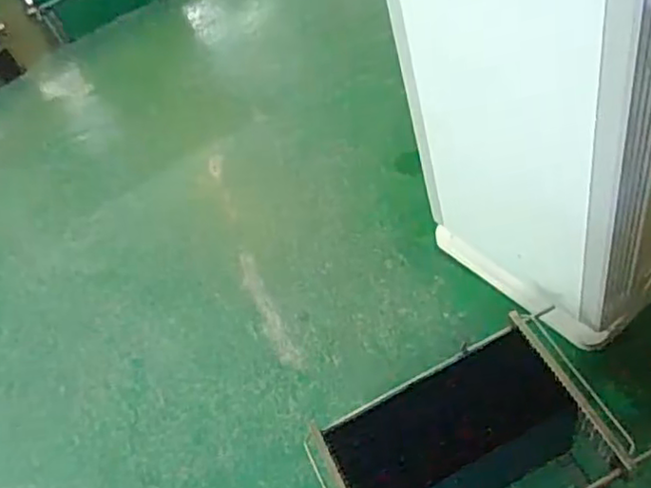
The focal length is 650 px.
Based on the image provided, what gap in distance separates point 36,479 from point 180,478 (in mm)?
388

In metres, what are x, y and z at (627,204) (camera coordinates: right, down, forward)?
(0.586, -0.075, 1.216)

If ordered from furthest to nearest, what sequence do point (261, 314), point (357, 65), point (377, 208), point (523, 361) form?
point (357, 65) → point (377, 208) → point (261, 314) → point (523, 361)

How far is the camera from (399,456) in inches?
59.29

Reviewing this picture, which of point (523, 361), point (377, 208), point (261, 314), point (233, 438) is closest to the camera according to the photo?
point (523, 361)

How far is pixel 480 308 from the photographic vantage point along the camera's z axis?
73.54 inches

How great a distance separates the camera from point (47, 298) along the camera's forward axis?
2.24 m

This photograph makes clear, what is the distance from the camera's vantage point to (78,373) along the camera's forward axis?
1993 millimetres

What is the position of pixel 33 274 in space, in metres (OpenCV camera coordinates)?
(-0.989, 0.112, 2.324)

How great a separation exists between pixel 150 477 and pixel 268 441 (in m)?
0.32

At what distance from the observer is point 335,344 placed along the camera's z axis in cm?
183.4

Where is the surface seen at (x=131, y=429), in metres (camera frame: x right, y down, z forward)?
(-0.529, 0.517, 1.828)

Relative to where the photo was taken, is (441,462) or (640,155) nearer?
(640,155)

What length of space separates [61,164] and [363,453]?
6.197 ft

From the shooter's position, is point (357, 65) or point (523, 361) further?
point (357, 65)

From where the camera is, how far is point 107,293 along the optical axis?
7.259 ft

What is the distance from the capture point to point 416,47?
4.658 ft

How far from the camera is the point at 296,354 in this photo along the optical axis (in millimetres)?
1848

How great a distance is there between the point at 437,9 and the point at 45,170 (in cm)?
198.3

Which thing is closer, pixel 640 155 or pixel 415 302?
pixel 640 155

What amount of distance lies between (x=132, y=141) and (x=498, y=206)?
171.9 cm

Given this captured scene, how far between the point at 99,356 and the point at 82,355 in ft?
0.19

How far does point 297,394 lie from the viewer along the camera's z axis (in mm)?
1787
